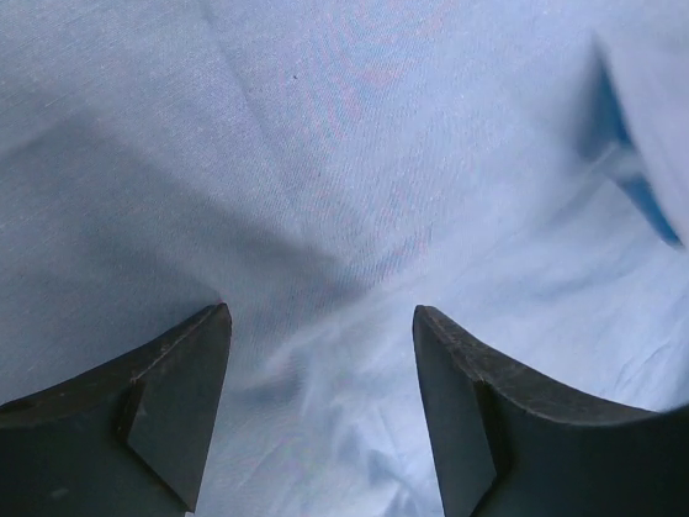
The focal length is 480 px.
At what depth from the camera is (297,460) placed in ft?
0.594

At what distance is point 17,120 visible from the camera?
0.352ft

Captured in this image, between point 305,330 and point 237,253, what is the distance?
0.038 m

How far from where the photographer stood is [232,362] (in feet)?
0.505

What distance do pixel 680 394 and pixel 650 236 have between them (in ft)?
0.554

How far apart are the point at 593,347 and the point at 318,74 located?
0.733 ft

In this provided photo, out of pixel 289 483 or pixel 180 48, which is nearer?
pixel 180 48

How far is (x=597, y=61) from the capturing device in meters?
0.203

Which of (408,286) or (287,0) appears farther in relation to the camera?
(408,286)

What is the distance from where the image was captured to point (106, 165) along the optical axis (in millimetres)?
119

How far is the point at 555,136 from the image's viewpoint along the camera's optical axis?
0.203 metres

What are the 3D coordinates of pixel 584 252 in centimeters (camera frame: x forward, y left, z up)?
(23.9, -11.9, 0.3)

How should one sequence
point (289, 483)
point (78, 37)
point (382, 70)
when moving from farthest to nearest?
1. point (289, 483)
2. point (382, 70)
3. point (78, 37)

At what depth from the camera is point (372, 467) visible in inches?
8.03

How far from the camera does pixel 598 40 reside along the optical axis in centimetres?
20.0

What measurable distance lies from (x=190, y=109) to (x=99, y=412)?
0.082 metres

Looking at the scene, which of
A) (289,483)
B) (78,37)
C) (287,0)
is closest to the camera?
(78,37)

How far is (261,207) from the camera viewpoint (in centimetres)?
14.4

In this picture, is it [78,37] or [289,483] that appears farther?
[289,483]

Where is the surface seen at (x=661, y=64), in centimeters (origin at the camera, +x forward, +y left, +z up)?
(22.7, -14.9, 9.1)

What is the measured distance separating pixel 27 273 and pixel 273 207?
66 millimetres

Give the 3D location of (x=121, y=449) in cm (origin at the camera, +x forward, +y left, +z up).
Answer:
(7.9, 3.7, -3.2)
